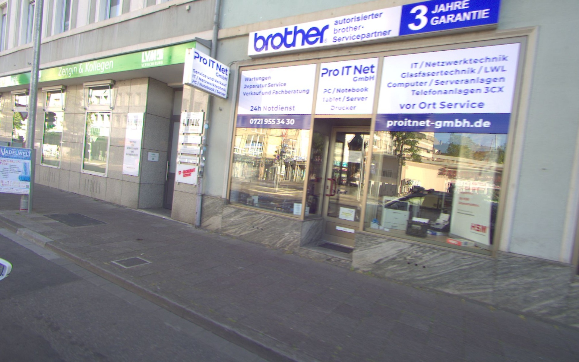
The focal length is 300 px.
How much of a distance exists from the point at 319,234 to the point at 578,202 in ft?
12.2

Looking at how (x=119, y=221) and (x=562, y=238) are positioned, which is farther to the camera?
(x=119, y=221)

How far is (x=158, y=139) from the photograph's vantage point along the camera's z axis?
7867 mm

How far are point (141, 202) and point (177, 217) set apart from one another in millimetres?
1555

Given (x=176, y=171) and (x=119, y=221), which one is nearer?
(x=119, y=221)

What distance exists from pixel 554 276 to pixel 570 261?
0.77 ft

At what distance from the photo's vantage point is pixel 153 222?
6481mm

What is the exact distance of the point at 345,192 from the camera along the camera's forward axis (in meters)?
8.40

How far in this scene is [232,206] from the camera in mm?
5990

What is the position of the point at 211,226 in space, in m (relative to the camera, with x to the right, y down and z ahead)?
(-1.66, 0.74, 6.21)

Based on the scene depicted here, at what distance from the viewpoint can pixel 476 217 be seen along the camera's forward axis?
14.1ft

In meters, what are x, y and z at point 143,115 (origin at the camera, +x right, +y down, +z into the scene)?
(-3.71, -1.78, 7.49)

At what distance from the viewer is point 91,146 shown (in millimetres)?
9075

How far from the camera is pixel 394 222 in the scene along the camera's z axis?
500cm

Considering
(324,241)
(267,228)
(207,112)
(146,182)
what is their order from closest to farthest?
(267,228), (324,241), (207,112), (146,182)

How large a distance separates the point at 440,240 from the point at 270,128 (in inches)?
133

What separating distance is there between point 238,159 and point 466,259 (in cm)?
441

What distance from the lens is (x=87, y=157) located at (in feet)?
29.8

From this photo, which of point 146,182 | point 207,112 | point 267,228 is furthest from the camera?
point 146,182

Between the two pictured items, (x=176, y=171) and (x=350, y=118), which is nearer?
(x=350, y=118)

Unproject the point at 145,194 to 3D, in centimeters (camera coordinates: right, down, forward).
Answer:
(-378, 14, 772)

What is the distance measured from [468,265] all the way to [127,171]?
7.81 meters

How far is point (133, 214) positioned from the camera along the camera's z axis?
7.14 m
